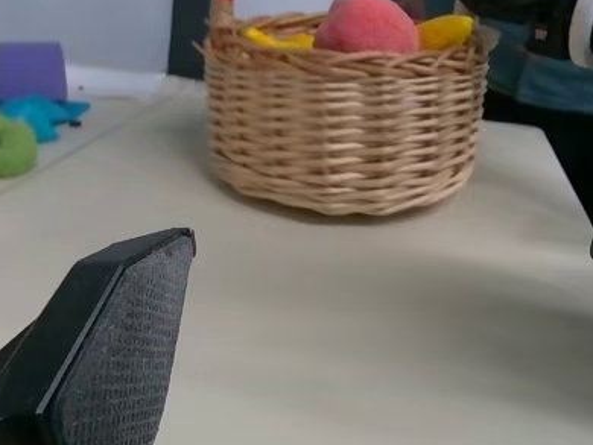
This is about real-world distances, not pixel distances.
**Question:** Determine the distance from pixel column 99, row 170 to pixel column 128, row 169.
**Answer:** About 2.0 cm.

**Question:** distance from pixel column 81, row 187 to pixel column 294, row 242?
**Answer:** About 15.6 cm.

**Question:** Determine whether pixel column 353, row 20 or pixel column 99, row 170 is closer to the camera.
**Answer:** Pixel column 353, row 20.

